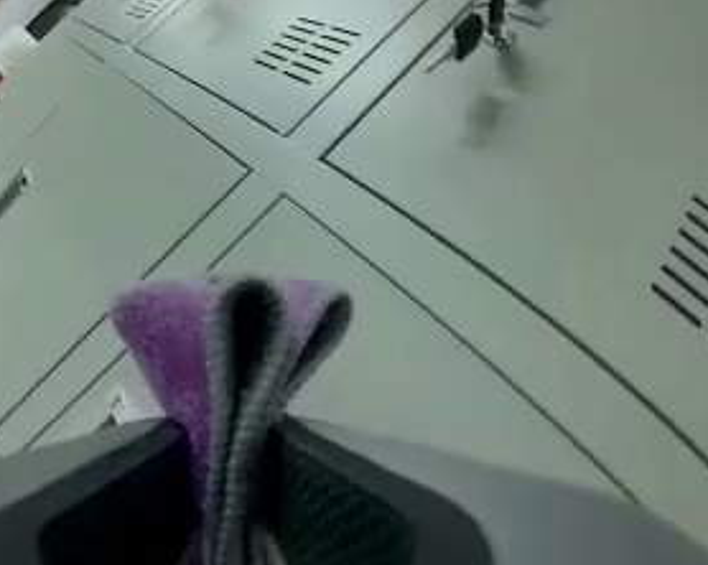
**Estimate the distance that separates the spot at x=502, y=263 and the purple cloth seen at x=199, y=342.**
14.2 cm

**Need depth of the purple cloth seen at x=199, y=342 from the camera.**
10.0 cm

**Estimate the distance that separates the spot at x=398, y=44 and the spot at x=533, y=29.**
9.2 cm

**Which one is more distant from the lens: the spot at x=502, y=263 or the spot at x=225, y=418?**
The spot at x=502, y=263

